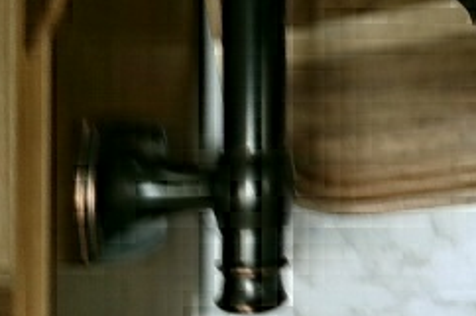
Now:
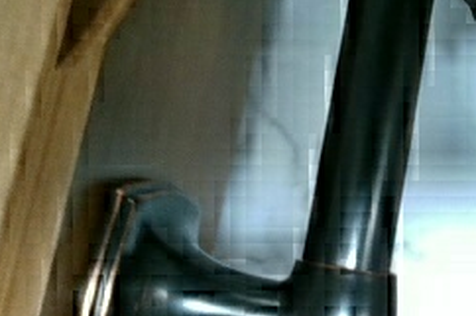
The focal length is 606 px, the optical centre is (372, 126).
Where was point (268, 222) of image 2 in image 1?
hidden
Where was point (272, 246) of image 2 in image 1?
hidden
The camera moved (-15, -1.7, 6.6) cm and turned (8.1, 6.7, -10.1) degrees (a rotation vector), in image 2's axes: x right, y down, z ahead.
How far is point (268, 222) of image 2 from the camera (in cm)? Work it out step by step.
In image 1: hidden, so can't triangulate
Depth ≈ 21.8 cm
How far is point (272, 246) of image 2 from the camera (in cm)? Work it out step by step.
In image 1: hidden, so can't triangulate
Depth ≈ 21.6 cm
